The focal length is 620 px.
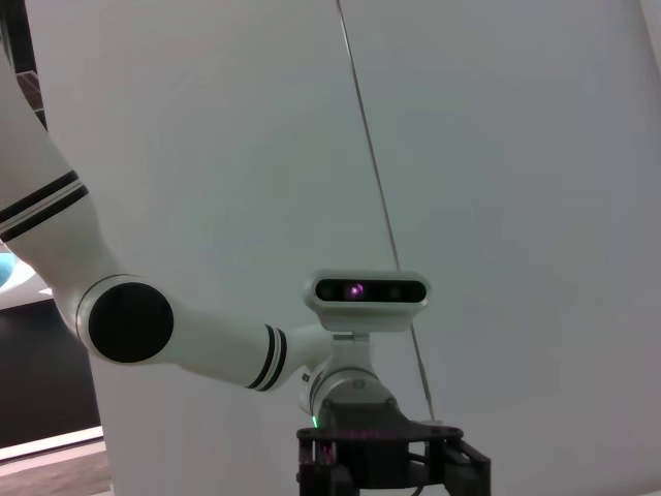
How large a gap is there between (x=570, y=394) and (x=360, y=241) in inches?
13.06

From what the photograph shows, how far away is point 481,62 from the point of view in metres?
0.851

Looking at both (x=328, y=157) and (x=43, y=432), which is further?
(x=43, y=432)

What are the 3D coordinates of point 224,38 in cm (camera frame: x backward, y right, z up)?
(-83.8, -15.0, 28.1)

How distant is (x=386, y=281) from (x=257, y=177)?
0.414 m

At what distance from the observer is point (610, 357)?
2.673 feet

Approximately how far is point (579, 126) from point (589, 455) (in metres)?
0.428

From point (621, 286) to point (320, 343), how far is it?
1.533ft

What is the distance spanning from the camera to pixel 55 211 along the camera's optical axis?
435mm

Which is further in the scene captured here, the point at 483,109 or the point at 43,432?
the point at 43,432

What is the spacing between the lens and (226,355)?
49.7 cm

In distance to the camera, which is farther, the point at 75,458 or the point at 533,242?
the point at 75,458

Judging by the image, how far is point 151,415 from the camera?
0.770 metres

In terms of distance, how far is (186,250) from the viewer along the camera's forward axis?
0.802 metres

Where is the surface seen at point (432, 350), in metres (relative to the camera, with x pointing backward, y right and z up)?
(-0.807, 0.122, -0.131)

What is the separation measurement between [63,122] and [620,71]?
741 millimetres

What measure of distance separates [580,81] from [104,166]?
2.103 ft

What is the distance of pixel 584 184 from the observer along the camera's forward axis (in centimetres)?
83.9

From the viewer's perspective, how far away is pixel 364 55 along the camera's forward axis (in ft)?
2.771

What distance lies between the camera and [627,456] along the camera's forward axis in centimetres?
79.7

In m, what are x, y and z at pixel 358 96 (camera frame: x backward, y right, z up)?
(-0.837, 0.028, 0.205)
